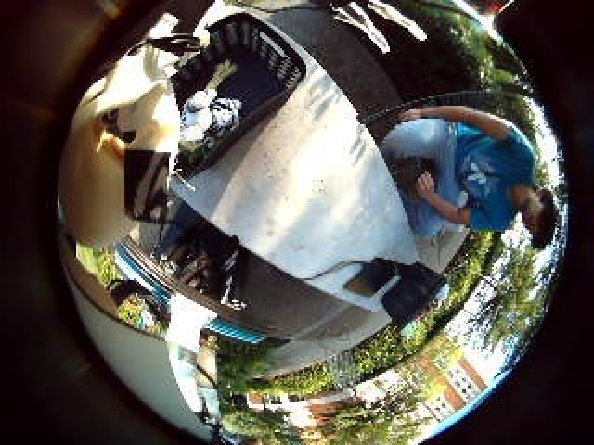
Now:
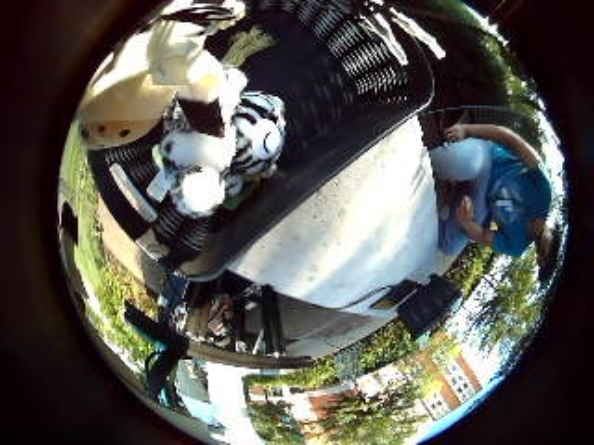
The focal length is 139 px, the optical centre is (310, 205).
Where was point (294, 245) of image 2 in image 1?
[251, 197]
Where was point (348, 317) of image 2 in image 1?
[340, 317]
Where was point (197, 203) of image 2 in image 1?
[192, 136]
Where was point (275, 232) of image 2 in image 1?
[236, 184]
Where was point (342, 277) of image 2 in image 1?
[299, 237]
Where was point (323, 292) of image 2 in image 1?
[285, 252]
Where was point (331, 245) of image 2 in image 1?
[281, 200]
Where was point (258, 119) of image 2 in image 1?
[222, 109]
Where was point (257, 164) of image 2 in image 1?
[220, 129]
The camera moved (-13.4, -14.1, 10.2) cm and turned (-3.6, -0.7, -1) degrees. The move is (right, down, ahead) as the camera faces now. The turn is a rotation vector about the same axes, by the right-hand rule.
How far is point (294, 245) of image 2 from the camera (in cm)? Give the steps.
Same point in image 1: (251, 197)
Lens distortion: small
Without the rotation = (251, 197) rotated by (3.6, 0.7, 1) degrees = (253, 187)
Parallax in y = 187 - 245 = -58 px
Pixels from centre = 187 - 205 = -18 px
Depth = (focal length * move down - pixels from centre * move ahead) / parallax = (139 * (-14.1) - (-18) * 10.2) / (-58) = (-1959.9 - (-183.6)) / (-58) = -1776.3 / (-58) = 30.6 cm
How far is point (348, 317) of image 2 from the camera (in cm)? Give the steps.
Same point in image 1: (340, 317)
Lens distortion: too large to triangulate
Depth by eye: about 178.2 cm
